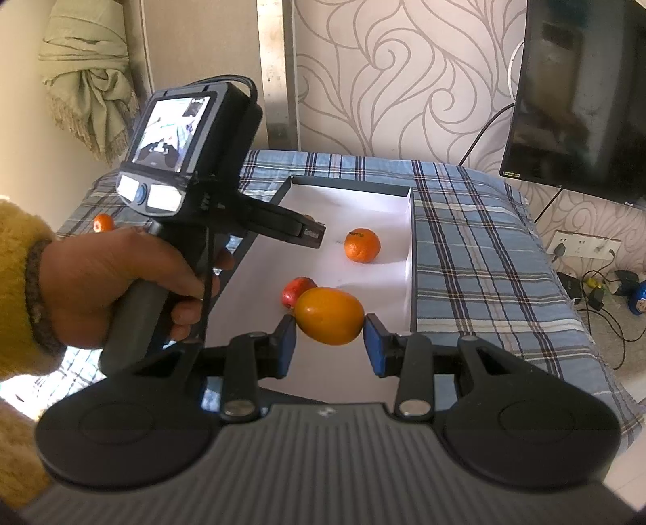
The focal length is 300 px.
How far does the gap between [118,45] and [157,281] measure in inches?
25.58

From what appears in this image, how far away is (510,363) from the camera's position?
67 millimetres

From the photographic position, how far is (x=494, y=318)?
0.263 m

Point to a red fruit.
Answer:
(293,292)

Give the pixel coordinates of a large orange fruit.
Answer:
(329, 315)

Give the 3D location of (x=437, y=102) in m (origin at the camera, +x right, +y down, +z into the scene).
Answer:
(0.231, -0.306, 0.548)

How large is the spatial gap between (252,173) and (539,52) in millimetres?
585

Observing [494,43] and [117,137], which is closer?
[494,43]

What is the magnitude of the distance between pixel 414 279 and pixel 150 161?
8.85 inches

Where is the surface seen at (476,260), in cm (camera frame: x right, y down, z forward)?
(17.8, 1.5, 33.0)

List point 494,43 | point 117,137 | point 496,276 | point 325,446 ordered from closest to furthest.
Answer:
point 325,446
point 496,276
point 494,43
point 117,137

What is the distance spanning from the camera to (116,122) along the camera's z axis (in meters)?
0.517

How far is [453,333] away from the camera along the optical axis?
0.825 ft

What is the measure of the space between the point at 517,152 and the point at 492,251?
31.1 cm

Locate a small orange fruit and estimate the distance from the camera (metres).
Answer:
(103, 222), 0.365 metres

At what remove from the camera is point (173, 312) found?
163 millimetres

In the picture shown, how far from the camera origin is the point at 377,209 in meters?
0.401

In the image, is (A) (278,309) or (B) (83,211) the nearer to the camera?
(A) (278,309)

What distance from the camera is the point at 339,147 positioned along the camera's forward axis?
0.653 m

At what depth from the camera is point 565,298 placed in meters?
0.278
